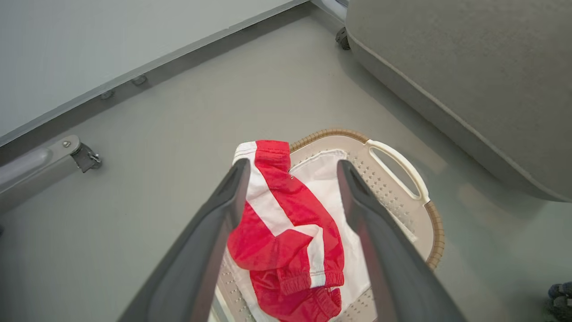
How far does point (218, 69) sit from the seat at (469, 67)? Give it in millimetres. Return JSON.
Answer: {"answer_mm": 561}
Can you tell me which is farther away, the seat at (469, 67) or point (510, 34)? Return JSON.
Answer: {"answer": "seat at (469, 67)"}
Would point (218, 69) be farther from the viewpoint than point (356, 265)? Return JSON.
Answer: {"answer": true}
What margin of depth does point (229, 33) have over point (67, 83)? Give it in millimetres. Return JSON.
Answer: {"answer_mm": 145}
